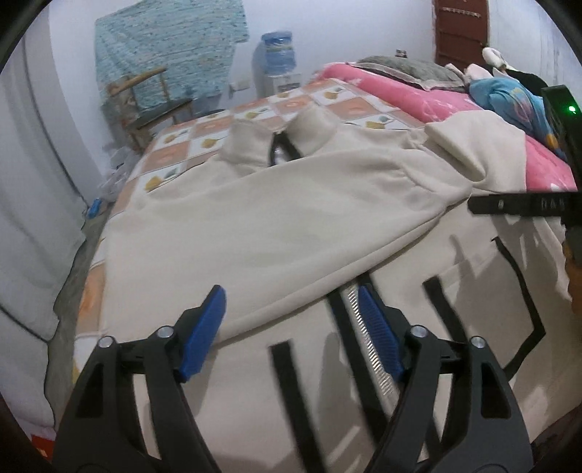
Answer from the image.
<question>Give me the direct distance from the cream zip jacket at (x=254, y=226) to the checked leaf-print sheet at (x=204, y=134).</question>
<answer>341 millimeters</answer>
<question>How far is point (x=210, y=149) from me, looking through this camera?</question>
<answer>369 millimeters</answer>
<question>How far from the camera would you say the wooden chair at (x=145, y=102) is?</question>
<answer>1348 millimeters</answer>
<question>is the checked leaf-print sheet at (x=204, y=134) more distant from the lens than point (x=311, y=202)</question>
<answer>yes</answer>
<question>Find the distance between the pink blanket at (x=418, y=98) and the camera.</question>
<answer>383 millimeters</answer>
